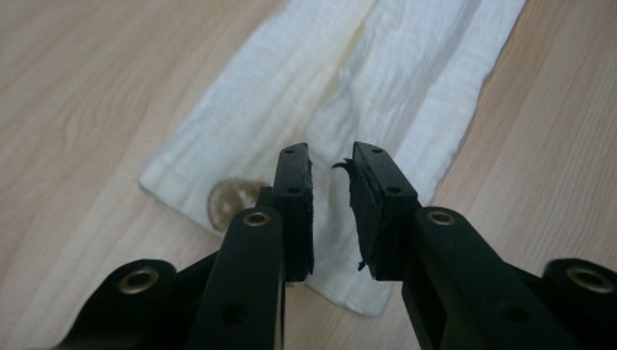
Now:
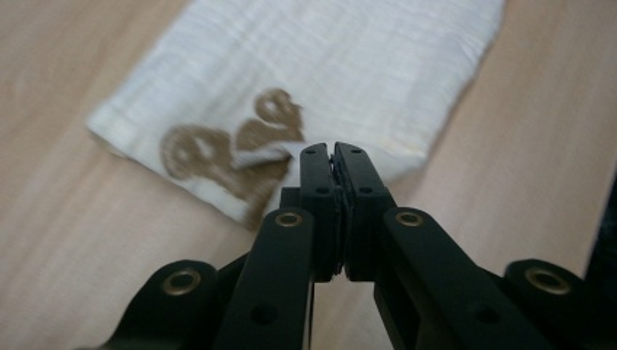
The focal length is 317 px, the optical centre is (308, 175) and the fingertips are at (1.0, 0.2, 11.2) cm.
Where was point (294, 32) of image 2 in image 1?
[332, 82]
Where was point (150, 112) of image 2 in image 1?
[198, 168]
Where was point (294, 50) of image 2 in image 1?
[332, 101]
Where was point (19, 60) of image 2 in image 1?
[73, 107]
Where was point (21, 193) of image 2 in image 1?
[72, 238]
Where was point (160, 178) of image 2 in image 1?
[205, 230]
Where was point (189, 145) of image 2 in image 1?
[233, 197]
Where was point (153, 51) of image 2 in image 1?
[199, 104]
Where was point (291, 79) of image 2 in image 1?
[329, 131]
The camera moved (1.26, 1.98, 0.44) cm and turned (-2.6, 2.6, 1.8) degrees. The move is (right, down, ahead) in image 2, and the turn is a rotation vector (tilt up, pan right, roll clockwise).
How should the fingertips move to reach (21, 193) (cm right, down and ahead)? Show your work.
In image 1: (72, 238)
Lens distortion: small
With the camera's turn undone = (72, 238) rotated by (2.6, -2.6, -1.8) degrees = (53, 233)
Parallax in y = 233 - 193 = 40 px
Pixels from centre = 233 - 175 = 58 px
Depth = (focal length * move down - pixels from centre * move ahead) / parallax = (317 * 1.98 - 58 * 0.44) / 40 = (627.66 - 25.52) / 40 = 602.14 / 40 = 15.1 cm
Right of the camera ≈ -13.9 cm
Down from the camera ≈ 0.9 cm
From the fingertips = (right, down, depth) - fingertips = (-13.9, 0.9, 15.1) - (1.0, 0.2, 11.2) = (-14.9, 0.7, 3.9) cm
Between the fingers? no
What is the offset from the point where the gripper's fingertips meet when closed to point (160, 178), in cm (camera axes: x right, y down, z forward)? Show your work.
In image 1: (205, 230)
Lens distortion: small
With the camera's turn undone = (205, 230) rotated by (2.6, -2.6, -1.8) degrees = (191, 219)
Parallax in y = 219 - 178 = 41 px
Pixels from centre = 219 - 175 = 44 px
Depth = (focal length * move down - pixels from centre * move ahead) / parallax = (317 * 1.98 - 44 * 0.44) / 41 = (627.66 - 19.36) / 41 = 608.3 / 41 = 14.8 cm
Right of the camera = (x - centre x) * depth / focal length = (160 - 308) * 14.8 / 317 = -6.9 cm
Down from the camera = (y - centre y) * depth / focal length = (178 - 175) * 14.8 / 317 = 0.1 cm
From the fingertips = (right, down, depth) - fingertips = (-6.9, 0.1, 14.8) - (1.0, 0.2, 11.2) = (-7.9, -0.1, 3.6) cm
Between the fingers? no
